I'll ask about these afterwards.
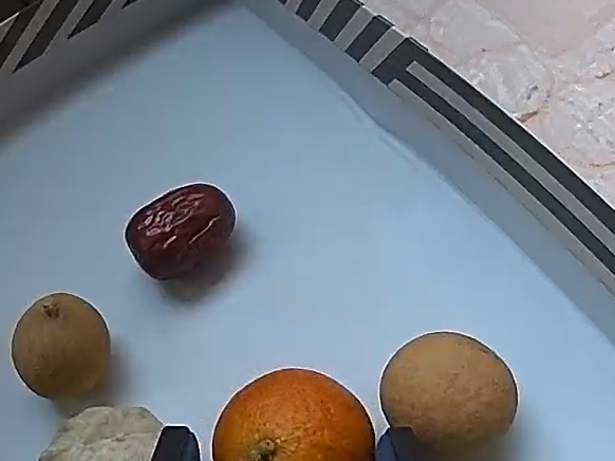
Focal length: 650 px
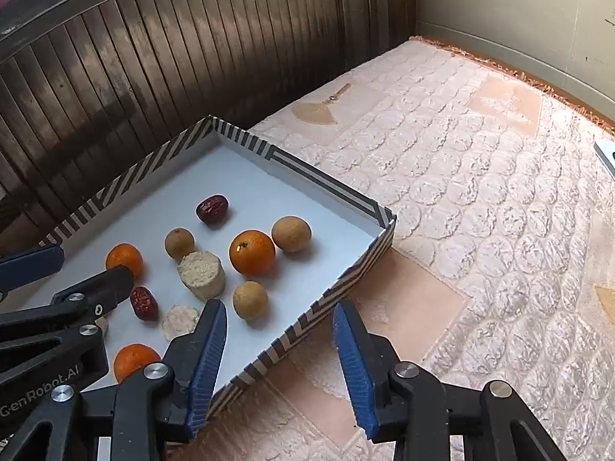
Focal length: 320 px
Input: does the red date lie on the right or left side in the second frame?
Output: left
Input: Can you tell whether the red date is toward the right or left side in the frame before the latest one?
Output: left
